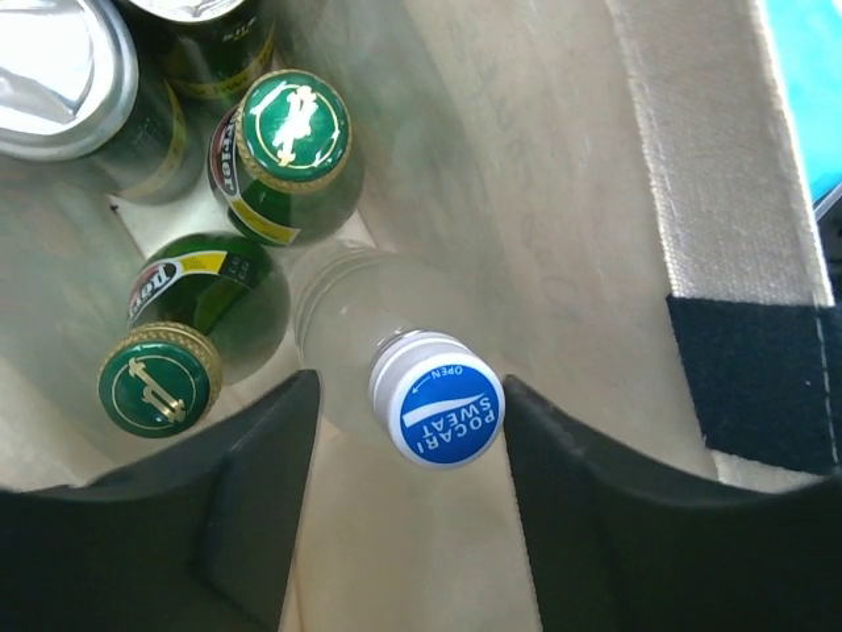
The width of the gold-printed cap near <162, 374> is 1.0 inches.
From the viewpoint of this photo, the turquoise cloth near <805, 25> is 13.1 inches away.
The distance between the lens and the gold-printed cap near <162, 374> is 4.8 inches.
